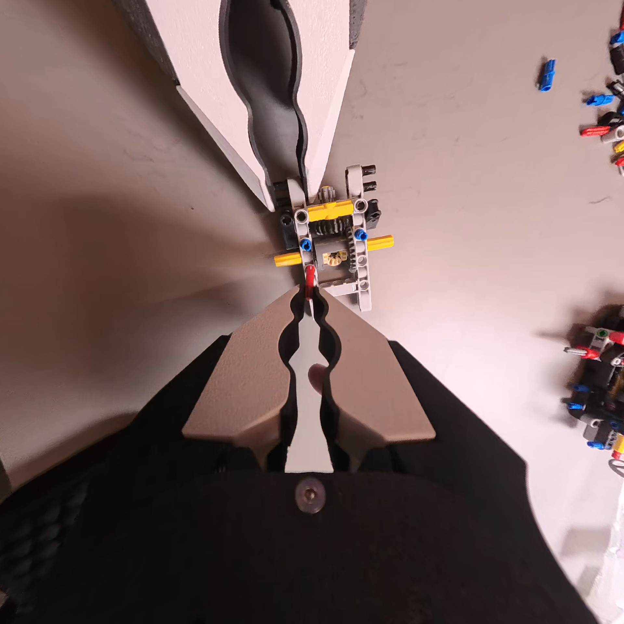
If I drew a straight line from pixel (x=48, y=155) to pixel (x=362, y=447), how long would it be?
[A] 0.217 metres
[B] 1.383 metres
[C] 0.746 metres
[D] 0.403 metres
A
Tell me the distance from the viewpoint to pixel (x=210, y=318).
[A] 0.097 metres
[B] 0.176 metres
B
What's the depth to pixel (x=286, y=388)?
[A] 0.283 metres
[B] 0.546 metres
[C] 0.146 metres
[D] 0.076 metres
D
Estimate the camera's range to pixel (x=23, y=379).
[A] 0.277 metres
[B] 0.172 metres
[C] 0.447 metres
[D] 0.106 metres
B
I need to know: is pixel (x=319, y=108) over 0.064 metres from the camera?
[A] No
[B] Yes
B
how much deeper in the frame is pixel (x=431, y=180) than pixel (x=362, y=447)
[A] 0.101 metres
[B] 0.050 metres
A
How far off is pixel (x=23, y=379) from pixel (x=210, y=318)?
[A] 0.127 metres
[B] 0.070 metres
A
